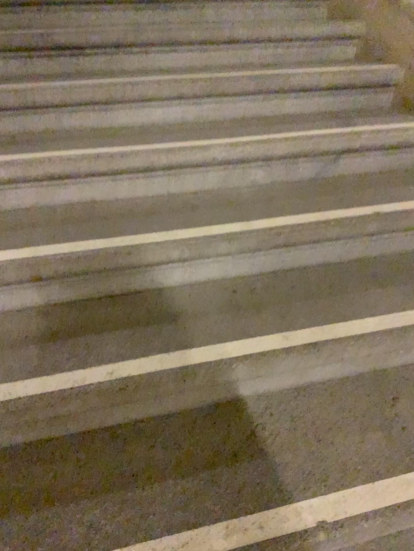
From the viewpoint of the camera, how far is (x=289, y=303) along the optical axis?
1.18 meters

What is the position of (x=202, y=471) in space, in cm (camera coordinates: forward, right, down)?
(94, -1, 41)

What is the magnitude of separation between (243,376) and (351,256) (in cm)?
55

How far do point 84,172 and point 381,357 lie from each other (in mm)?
991

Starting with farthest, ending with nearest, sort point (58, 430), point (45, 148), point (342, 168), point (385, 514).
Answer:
point (342, 168) → point (45, 148) → point (58, 430) → point (385, 514)

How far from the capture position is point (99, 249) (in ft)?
3.75

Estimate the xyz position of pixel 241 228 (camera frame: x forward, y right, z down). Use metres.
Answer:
(1.22, 0.09, -0.11)

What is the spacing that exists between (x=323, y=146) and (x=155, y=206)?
0.60m

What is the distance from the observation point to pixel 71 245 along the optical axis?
113 centimetres

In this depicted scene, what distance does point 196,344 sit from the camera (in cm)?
104

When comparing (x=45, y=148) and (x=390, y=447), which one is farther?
(x=45, y=148)

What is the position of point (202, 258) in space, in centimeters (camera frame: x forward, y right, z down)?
(127, -1, -3)

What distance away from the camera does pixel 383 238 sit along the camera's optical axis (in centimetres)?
137

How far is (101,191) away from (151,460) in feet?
2.60

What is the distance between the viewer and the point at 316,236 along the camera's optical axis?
4.21 ft

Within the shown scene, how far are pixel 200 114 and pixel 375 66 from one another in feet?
2.42

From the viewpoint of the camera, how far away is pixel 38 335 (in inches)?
42.7

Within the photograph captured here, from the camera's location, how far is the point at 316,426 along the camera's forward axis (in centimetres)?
103

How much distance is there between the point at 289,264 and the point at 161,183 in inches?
18.8

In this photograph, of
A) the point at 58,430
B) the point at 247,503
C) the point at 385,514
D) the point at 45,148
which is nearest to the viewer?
the point at 247,503

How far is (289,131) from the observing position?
5.15ft

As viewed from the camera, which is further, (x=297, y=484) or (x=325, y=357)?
(x=325, y=357)

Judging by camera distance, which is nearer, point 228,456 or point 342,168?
point 228,456
